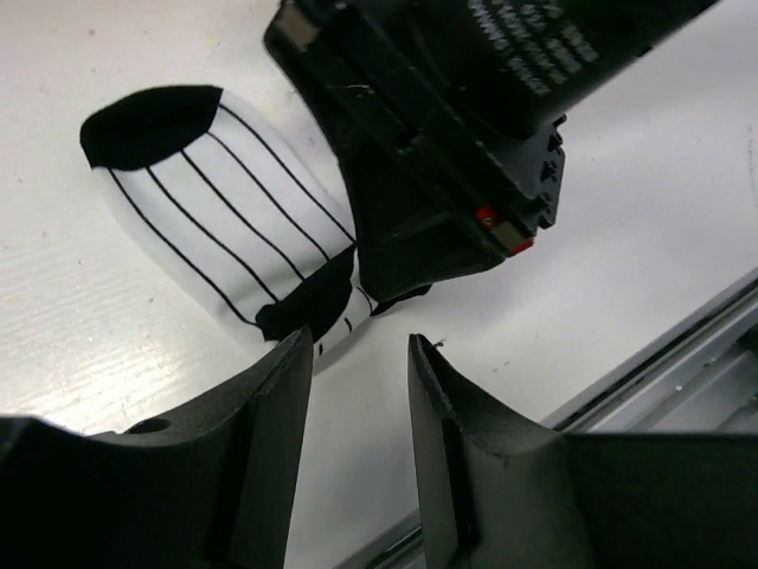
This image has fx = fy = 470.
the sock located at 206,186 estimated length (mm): 157
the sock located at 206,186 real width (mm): 86
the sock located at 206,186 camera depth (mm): 225
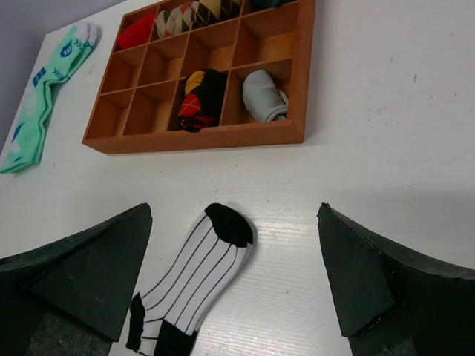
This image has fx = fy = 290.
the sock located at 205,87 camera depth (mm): 365
